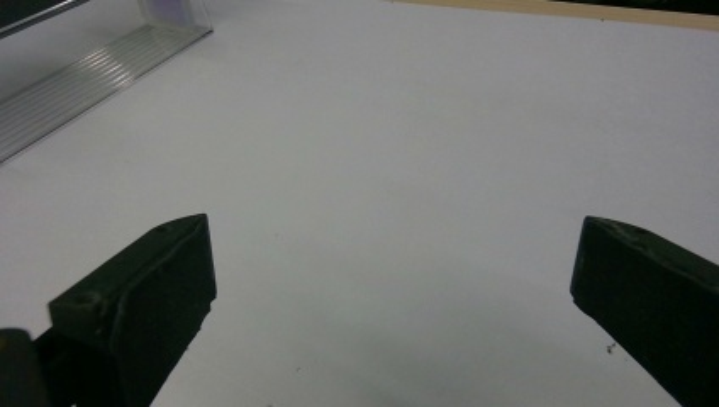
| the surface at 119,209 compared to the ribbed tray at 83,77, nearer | the surface at 119,209 |
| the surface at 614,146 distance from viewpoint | 223 millimetres |
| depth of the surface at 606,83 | 265 millimetres |
